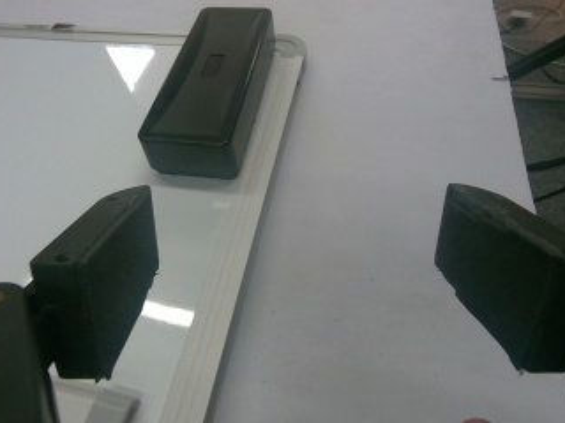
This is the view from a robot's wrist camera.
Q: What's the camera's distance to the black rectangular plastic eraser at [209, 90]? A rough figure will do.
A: 209 millimeters
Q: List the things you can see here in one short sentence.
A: There is a black block-shaped object, a whiteboard with a pale frame, a white table surface, black gripper fingers and some dark cables.
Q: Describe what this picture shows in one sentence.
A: A black block sits on the edge of a whiteboard lying on a white surface, with a gripper's dark fingers reaching in from both sides.
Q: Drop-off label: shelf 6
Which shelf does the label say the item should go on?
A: Shelf 6
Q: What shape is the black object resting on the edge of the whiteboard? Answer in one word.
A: Rectangular
